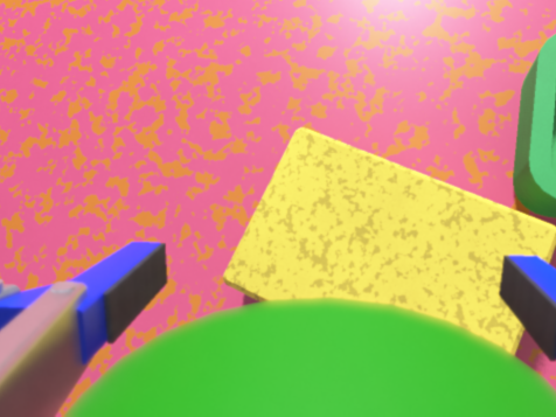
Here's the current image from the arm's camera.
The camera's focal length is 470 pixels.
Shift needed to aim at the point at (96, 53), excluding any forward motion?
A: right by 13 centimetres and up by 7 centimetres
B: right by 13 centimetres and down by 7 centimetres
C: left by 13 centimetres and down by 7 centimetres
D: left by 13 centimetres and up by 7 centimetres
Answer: D
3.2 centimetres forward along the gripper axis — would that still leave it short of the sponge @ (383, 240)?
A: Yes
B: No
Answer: A
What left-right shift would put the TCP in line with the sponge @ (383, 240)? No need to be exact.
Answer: Right by 2 centimetres
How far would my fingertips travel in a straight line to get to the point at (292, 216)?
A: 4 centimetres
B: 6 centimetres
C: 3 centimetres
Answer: B
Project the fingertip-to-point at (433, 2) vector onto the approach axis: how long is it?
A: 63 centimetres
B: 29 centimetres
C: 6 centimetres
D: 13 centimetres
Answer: D
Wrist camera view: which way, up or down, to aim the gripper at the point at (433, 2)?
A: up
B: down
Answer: A
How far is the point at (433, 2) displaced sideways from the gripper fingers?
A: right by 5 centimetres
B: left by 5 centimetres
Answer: A
